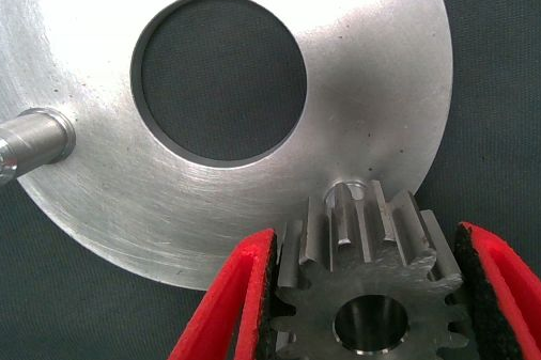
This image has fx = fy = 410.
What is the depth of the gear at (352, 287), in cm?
7.9
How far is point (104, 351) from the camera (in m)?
0.145
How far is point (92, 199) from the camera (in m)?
0.126
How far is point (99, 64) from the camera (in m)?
0.117
